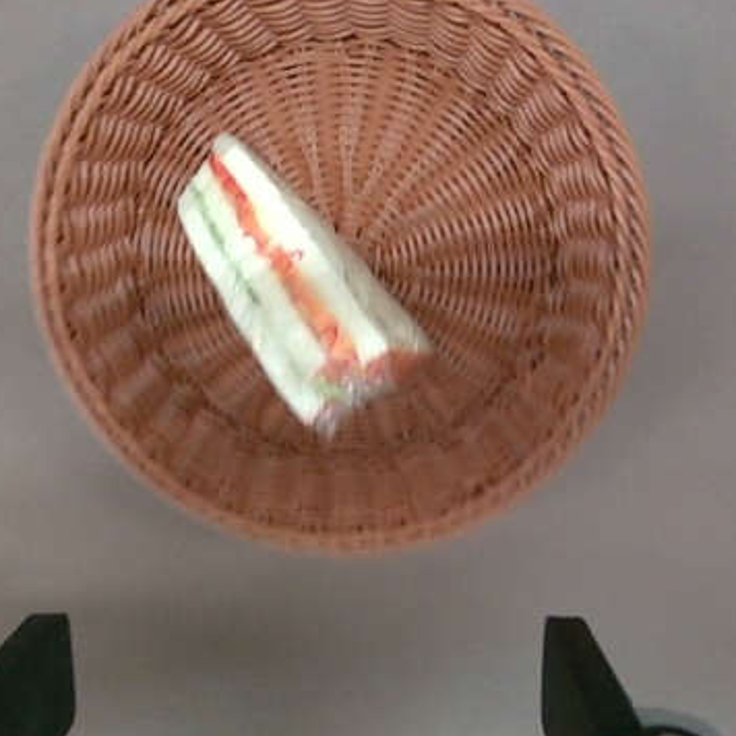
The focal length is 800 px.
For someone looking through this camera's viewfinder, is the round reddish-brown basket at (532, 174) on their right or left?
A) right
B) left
A)
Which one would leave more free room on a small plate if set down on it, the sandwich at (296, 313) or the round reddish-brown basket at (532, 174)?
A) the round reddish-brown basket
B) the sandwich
B)
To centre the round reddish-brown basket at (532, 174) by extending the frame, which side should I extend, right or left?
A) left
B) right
B)
